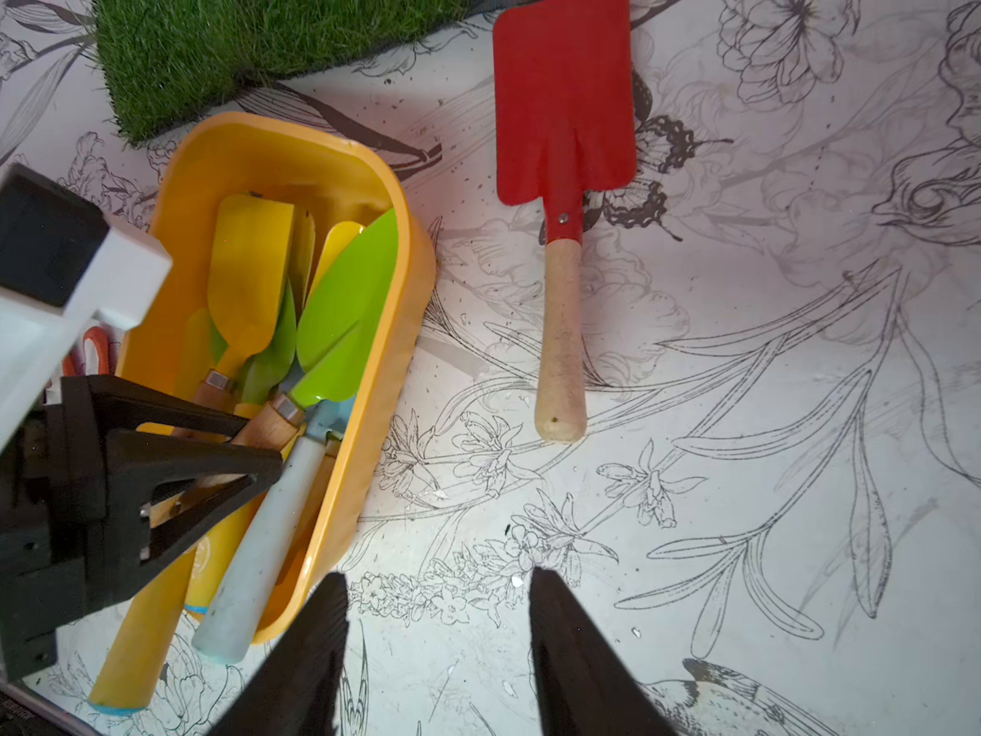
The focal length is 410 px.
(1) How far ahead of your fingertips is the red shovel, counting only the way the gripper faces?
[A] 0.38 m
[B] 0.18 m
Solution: [B]
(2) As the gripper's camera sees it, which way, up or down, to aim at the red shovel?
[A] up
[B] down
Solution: [A]
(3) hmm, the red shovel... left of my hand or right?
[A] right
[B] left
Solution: [A]
